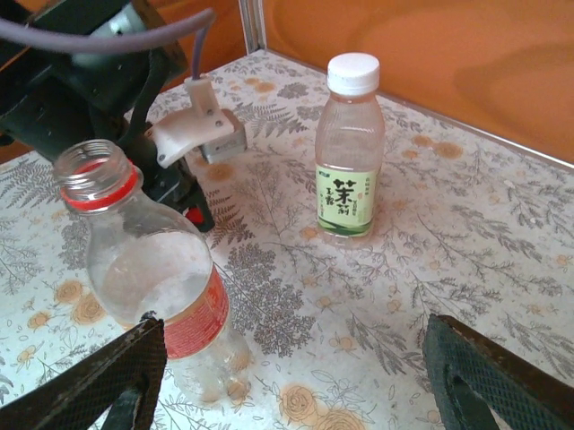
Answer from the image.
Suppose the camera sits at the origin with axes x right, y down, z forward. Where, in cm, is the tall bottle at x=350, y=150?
(5.3, -5.8, 29.7)
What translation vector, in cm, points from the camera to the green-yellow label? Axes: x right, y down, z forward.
(5.4, -2.4, 32.7)
